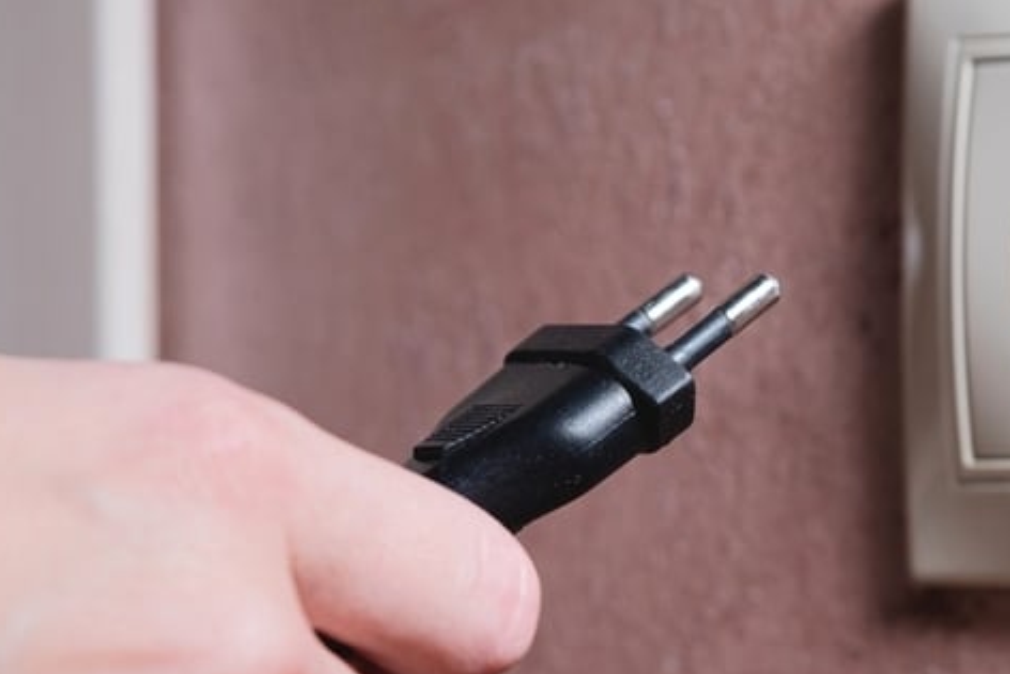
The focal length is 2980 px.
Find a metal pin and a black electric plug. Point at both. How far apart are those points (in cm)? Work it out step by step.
Metal pin: pixel (726, 319), depth ≈ 34.4 cm
Black electric plug: pixel (578, 405), depth ≈ 32.5 cm
Offset in the image plane ≈ 1.9 cm
Depth offset = 34.4 - 32.5 = 1.9 cm
Straight-line distance = √(offset in the image plane² + depth offset²) = √(1.9² + 1.9²) = 2.7 cm
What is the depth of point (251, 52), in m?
0.433
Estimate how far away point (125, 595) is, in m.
0.295
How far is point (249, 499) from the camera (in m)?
0.302
